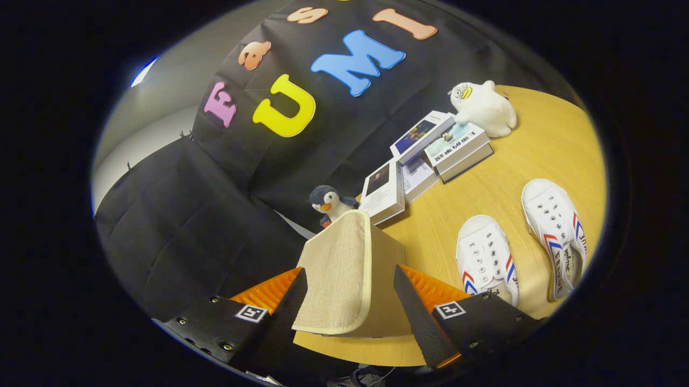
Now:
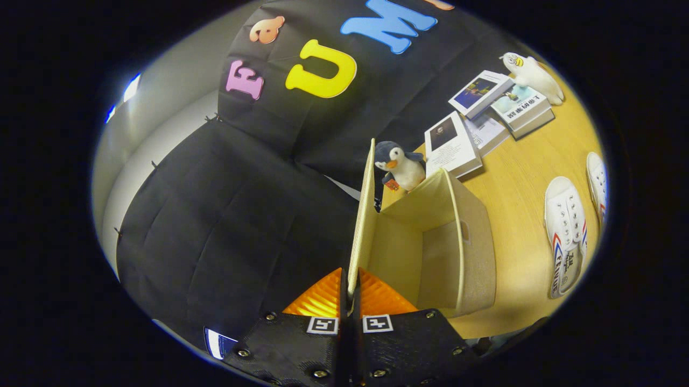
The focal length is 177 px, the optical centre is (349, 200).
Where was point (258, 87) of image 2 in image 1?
[230, 115]
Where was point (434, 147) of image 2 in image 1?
[368, 192]
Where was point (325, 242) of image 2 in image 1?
[268, 273]
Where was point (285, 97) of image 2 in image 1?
[250, 130]
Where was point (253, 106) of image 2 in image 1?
[222, 133]
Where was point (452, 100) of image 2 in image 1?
[393, 146]
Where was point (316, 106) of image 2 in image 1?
[275, 144]
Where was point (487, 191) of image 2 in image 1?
[408, 234]
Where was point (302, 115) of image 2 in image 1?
[262, 150]
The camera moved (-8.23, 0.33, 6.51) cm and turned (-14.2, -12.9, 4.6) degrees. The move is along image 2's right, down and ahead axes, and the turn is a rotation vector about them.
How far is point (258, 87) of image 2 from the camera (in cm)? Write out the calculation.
In image 1: (230, 115)
Lens distortion: too large to triangulate
Estimated depth ≈ 68.6 cm
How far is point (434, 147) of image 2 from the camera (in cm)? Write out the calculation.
In image 1: (368, 192)
Lens distortion: too large to triangulate
Estimated depth ≈ 50.4 cm
